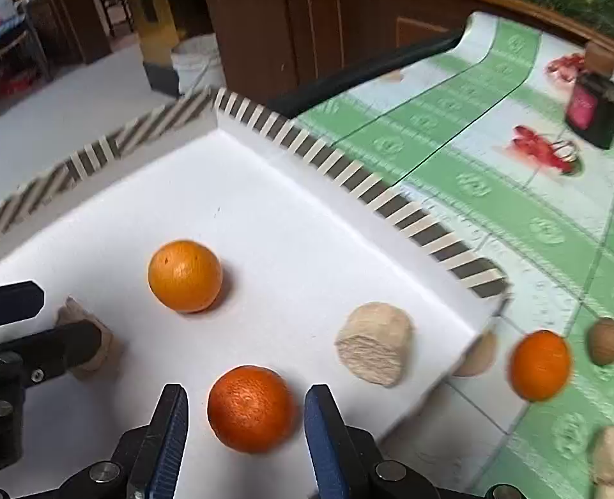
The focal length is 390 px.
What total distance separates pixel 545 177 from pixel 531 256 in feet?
0.300

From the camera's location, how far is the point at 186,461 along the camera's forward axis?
0.441ft

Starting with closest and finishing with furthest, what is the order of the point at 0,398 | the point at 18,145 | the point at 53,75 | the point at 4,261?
the point at 0,398 < the point at 4,261 < the point at 18,145 < the point at 53,75

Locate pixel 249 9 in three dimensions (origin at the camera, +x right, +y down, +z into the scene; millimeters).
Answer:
(-168, -881, 1239)

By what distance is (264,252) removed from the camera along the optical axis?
0.204 m

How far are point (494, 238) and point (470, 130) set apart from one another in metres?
0.123

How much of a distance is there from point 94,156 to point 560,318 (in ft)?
0.941

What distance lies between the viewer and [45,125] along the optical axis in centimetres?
211.8

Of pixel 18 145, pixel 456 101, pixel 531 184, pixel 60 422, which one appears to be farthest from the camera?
pixel 18 145

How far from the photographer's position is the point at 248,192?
0.233 metres

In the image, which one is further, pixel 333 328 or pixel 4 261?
pixel 4 261

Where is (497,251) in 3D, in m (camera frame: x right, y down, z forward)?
(0.111, -0.002, 0.211)

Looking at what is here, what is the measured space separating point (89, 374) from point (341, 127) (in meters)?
0.243

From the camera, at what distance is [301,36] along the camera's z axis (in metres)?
1.248

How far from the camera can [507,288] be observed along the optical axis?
153 mm

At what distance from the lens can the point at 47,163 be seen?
1769 mm

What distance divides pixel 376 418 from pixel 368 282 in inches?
2.64

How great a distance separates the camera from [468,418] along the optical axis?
14.9 centimetres

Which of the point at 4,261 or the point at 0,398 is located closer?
the point at 0,398

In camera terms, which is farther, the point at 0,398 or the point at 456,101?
the point at 456,101

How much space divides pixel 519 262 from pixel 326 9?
1.265 m

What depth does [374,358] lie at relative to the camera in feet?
0.494

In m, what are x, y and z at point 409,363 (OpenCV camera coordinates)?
(0.046, 0.048, 0.163)
